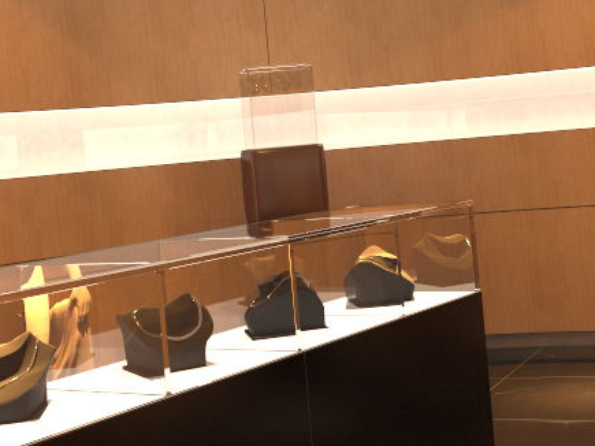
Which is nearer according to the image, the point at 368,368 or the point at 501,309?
the point at 368,368

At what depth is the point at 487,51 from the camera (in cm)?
809

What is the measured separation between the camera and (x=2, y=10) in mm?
7506

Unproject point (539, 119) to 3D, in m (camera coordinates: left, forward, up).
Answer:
(-1.62, 8.02, 0.69)

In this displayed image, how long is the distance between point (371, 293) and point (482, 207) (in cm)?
404

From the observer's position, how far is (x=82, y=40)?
780 cm

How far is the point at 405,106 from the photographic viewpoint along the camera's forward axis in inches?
325

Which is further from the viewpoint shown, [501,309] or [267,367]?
[501,309]

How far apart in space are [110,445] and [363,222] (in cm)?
137

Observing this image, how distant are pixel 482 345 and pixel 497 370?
2707 millimetres

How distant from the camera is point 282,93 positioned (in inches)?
292

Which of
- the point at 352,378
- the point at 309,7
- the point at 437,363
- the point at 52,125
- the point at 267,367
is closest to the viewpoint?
the point at 267,367

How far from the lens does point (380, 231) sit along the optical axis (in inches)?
172

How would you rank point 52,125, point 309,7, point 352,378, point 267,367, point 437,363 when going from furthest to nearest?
point 309,7 > point 52,125 > point 437,363 > point 352,378 > point 267,367

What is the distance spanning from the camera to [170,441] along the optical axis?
3.44 meters

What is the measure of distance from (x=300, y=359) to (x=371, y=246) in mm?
570

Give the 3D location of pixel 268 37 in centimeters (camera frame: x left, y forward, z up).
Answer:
(19, 821, 126)

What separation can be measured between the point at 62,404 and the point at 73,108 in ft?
16.0

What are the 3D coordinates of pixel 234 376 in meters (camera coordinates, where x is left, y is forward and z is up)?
(0.18, 3.67, -0.45)

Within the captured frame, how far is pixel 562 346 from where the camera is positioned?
320 inches

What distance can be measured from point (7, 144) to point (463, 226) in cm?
364

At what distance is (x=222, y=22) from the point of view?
8147mm
